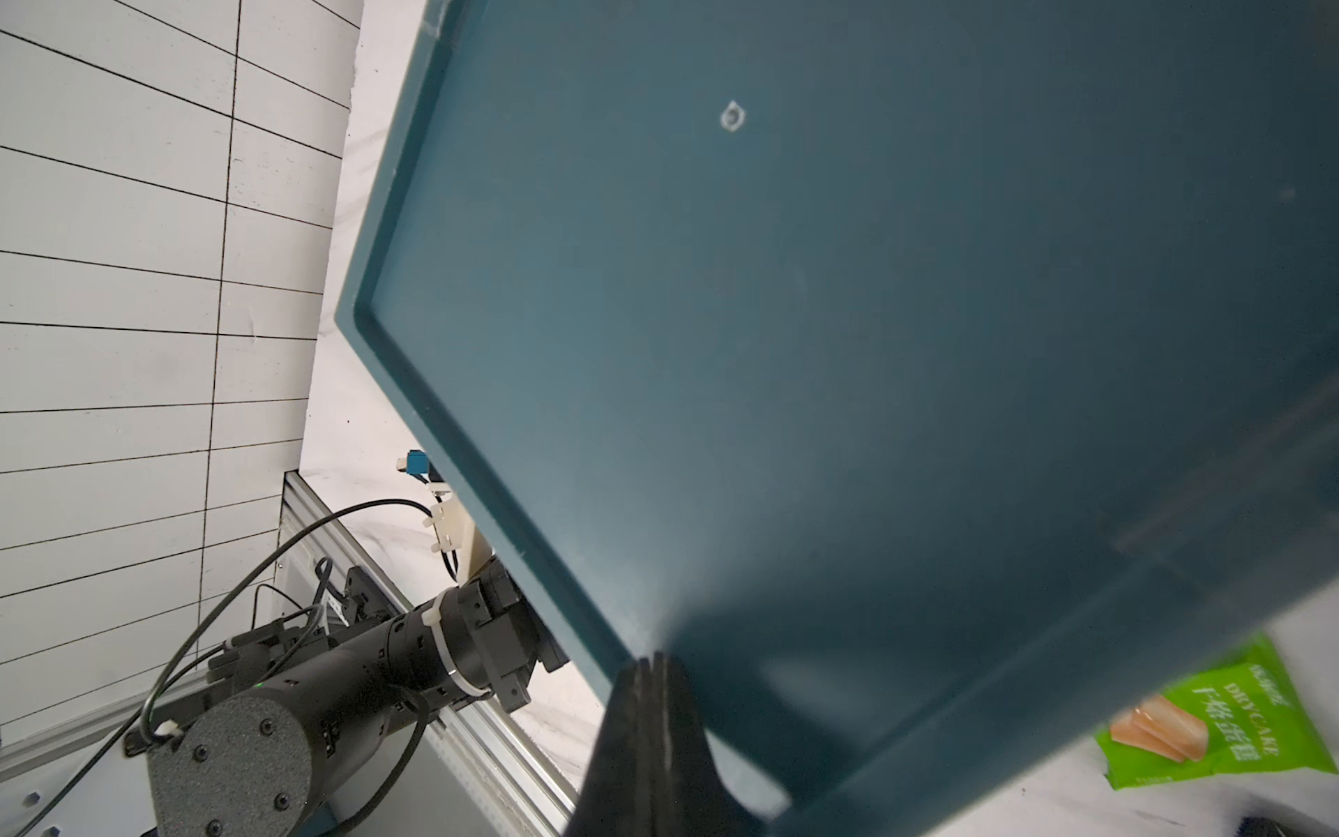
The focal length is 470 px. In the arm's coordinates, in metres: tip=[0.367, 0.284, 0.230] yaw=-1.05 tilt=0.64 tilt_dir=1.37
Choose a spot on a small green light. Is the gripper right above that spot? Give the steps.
Small green light: pixel (259, 684)
Going straight down, the gripper lands at: (671, 669)
Offset right in the picture ≈ -0.164 m
Offset up in the picture ≈ -0.047 m
Picture right, in the arm's axes = (cos(yaw), sin(yaw)) = (cos(-1.05), sin(-1.05)) = (0.498, -0.867)
Picture up, in the arm's axes = (-sin(yaw), cos(yaw)) = (0.867, 0.498)
Move = offset right × picture right + offset up × picture up = -0.164 × (0.498, -0.867) + (-0.047) × (0.867, 0.498) = (-0.122, 0.119) m
Goal = tip + move = (0.367, 0.284) + (-0.122, 0.119) = (0.245, 0.403) m
Distance to move = √((-0.122)² + 0.119²) = 0.170 m
Lined up (within 0.02 m)? 0.170 ≥ 0.02, so no
